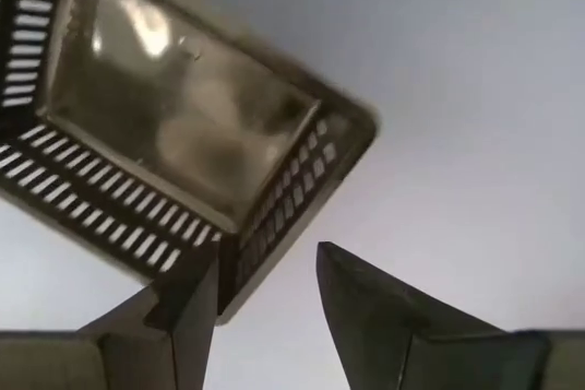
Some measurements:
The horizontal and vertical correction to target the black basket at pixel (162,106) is five centimetres left and four centimetres up.
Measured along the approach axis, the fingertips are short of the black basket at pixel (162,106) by nine centimetres.
